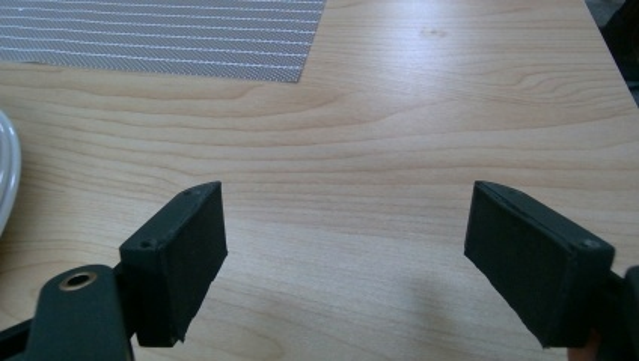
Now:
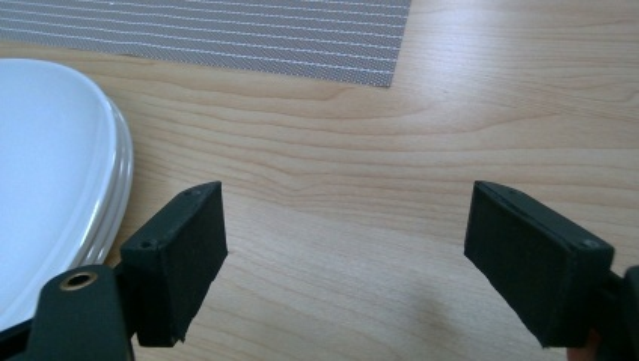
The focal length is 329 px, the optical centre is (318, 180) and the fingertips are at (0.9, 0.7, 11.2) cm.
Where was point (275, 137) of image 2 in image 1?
[180, 139]
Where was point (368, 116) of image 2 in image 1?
[274, 112]
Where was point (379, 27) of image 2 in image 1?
[291, 23]
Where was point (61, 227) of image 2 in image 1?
out of view
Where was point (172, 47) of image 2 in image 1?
[82, 52]
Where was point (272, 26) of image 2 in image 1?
[186, 27]
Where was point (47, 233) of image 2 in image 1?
out of view
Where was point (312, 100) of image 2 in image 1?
[221, 99]
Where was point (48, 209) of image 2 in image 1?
out of view
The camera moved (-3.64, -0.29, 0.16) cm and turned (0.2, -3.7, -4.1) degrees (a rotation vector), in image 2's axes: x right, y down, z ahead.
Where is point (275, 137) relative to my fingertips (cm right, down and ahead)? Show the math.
Same point in image 1: (180, 139)
Lens distortion: small
Without the rotation = (180, 139) rotated by (-0.2, 3.7, 4.1) degrees = (208, 132)
Parallax in x = 208 - 275 = -67 px
Pixels from centre = 208 - 318 = -110 px
Depth = (focal length × move right - pixels from centre × move ahead) / parallax = (329 × (-3.64) - (-110) × 0.16) / (-67) = (-1197.56 - (-17.6)) / (-67) = -1179.96 / (-67) = 17.6 cm
Right of the camera = (x - centre x) × depth / focal length = (275 - 318) × 17.6 / 329 = -2.3 cm
Down from the camera = (y - centre y) × depth / focal length = (137 - 180) × 17.6 / 329 = -2.3 cm
Offset = (right, down, depth) - fingertips = (-2.3, -2.3, 17.6) - (0.9, 0.7, 11.2) = (-3.2, -3.0, 6.4) cm
Would closing now pinch that exact spot? no
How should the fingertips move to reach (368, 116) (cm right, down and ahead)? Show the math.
Same point in image 1: (274, 112)
Lens distortion: small
Without the rotation = (274, 112) rotated by (-0.2, 3.7, 4.1) degrees = (300, 111)
Parallax in x = 300 - 368 = -68 px
Pixels from centre = 300 - 318 = -18 px
Depth = (focal length × move right - pixels from centre × move ahead) / parallax = (329 × (-3.64) - (-18) × 0.16) / (-68) = (-1197.56 - (-2.88)) / (-68) = -1194.68 / (-68) = 17.6 cm
Right of the camera = (x - centre x) × depth / focal length = (368 - 318) × 17.6 / 329 = 2.7 cm
Down from the camera = (y - centre y) × depth / focal length = (116 - 180) × 17.6 / 329 = -3.4 cm
Offset = (right, down, depth) - fingertips = (2.7, -3.4, 17.6) - (0.9, 0.7, 11.2) = (1.8, -4.1, 6.4) cm
Would closing now pinch that exact spot? no
